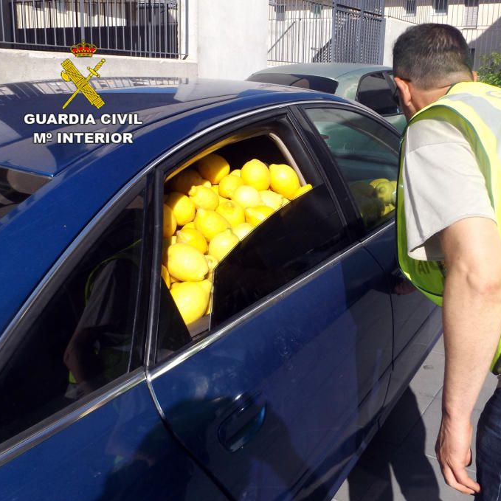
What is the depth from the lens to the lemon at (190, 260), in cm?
188.7
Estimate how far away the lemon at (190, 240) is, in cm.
205.1
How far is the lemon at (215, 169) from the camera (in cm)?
251.0
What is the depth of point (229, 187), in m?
2.494
